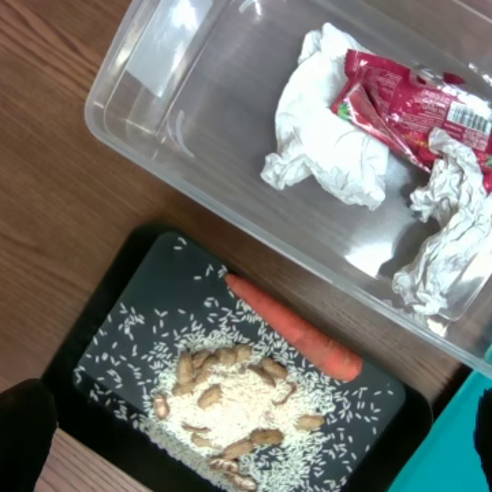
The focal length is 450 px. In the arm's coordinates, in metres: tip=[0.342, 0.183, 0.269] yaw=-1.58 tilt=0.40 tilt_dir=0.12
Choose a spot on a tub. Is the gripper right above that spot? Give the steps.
Tub: at (123, 82)
Spot straight below the gripper: (282, 270)
Gap right in the image ≈ -0.100 m
Gap up in the image ≈ 0.127 m
Image right, in the arm's axes = (cos(yaw), sin(yaw)) = (cos(-1.58), sin(-1.58)) = (-0.009, -1.000)
Image up, in the arm's axes = (-sin(yaw), cos(yaw)) = (1.000, -0.009)
Move = gap right · image right + gap up · image up = -0.100 · (-0.009, -1.000) + 0.127 · (1.000, -0.009) = (0.128, 0.099) m
New position = tip + move = (0.342, 0.183) + (0.128, 0.099) = (0.470, 0.282) m
Distance to move = √(0.128² + 0.099²) = 0.162 m
Lined up (within 0.02 m)? 0.162 ≥ 0.02, so no
